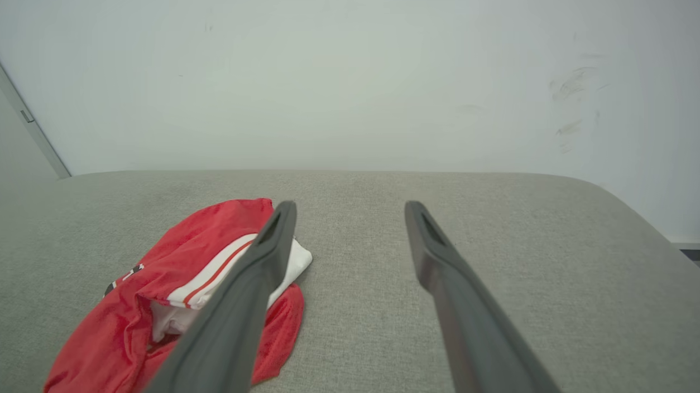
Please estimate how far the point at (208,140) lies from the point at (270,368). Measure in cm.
64.0 cm
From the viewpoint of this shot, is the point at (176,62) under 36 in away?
yes
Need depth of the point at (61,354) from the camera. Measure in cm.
16.3 cm
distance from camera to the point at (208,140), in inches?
27.3 in
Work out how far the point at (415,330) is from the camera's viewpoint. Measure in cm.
22.9 cm
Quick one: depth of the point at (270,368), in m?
0.204 m
